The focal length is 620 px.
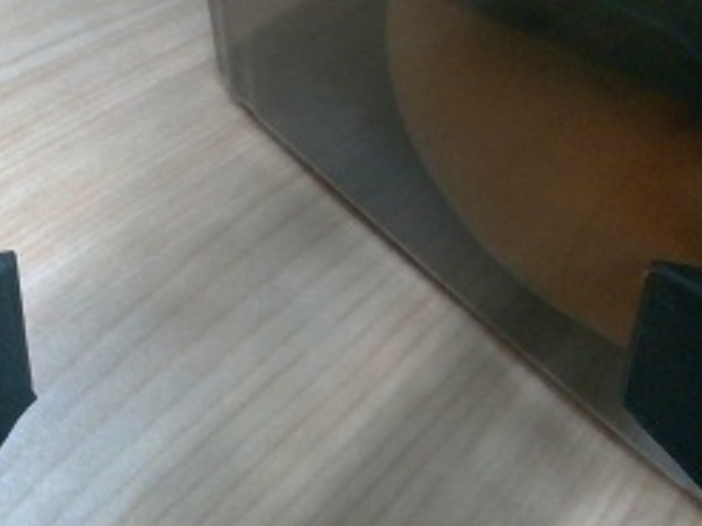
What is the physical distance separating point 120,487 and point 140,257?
56 millimetres

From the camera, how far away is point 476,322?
0.522ft

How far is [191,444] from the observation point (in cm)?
13.2

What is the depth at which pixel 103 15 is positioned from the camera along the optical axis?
19.0cm

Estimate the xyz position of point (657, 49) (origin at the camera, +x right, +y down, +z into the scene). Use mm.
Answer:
(35, -25, 77)

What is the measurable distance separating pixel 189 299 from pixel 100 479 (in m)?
0.045

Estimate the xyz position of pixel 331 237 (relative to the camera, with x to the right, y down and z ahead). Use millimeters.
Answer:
(-6, -7, 164)

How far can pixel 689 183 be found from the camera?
85 mm

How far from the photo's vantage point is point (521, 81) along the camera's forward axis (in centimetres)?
9.2

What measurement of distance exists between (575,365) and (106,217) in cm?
11.6

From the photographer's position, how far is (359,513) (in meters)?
0.132

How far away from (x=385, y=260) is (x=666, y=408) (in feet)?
0.278

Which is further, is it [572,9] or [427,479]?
[427,479]

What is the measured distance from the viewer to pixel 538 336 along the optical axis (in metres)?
0.136

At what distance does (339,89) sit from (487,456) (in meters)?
0.087

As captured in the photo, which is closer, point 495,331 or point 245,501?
point 245,501

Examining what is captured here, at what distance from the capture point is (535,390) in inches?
6.02

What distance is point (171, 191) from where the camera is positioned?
162mm

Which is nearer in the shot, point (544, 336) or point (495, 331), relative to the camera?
point (544, 336)

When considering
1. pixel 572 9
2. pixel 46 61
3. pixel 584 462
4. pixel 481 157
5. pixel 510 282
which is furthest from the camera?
pixel 46 61

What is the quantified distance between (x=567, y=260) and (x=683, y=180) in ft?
0.083

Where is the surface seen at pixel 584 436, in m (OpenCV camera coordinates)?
(0.053, 0.040, 0.150)

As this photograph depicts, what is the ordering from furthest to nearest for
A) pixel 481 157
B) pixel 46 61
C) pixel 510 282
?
pixel 46 61
pixel 510 282
pixel 481 157
